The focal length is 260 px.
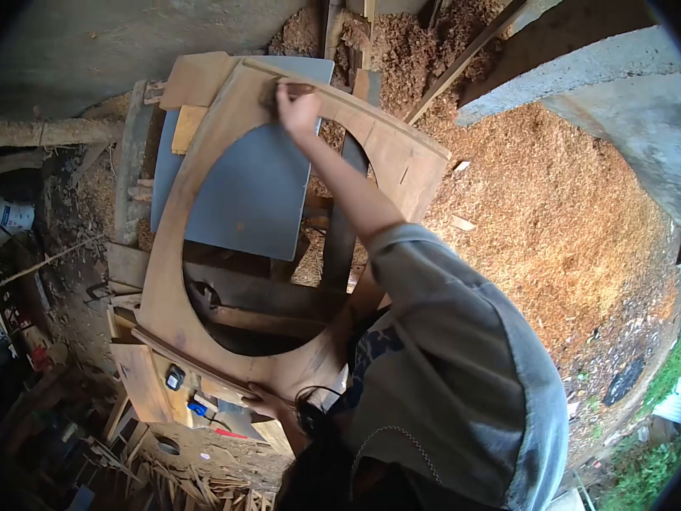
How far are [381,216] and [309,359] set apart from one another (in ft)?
1.261

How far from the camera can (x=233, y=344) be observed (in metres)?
0.534

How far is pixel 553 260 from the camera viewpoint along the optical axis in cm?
120.0

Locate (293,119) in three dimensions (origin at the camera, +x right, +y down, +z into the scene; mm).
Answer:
(-74, -217, 370)

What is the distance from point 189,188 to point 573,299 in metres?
2.212

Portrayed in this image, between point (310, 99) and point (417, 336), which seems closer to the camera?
point (417, 336)

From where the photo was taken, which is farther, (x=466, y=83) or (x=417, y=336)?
(x=466, y=83)

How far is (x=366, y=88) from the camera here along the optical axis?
0.480 m

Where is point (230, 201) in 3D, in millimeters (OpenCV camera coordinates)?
(-231, -113, 505)

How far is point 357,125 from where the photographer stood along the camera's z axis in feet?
1.583

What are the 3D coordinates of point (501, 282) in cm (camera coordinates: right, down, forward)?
(90.0, 14.8, 125.6)

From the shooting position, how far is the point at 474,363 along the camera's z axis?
0.499ft

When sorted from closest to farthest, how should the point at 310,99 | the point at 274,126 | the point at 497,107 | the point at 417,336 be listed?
the point at 417,336, the point at 310,99, the point at 274,126, the point at 497,107

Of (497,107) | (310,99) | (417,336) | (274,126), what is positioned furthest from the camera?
(497,107)

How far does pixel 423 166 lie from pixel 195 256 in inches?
24.83

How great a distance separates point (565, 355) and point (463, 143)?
1.920m

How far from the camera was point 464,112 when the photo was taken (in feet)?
2.306

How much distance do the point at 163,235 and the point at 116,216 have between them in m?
0.298

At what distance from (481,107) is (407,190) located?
1.423 feet

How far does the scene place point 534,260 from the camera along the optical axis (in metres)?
1.195

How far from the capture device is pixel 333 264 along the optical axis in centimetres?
59.0

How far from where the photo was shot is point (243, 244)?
545 mm

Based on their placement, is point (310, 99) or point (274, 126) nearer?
point (310, 99)
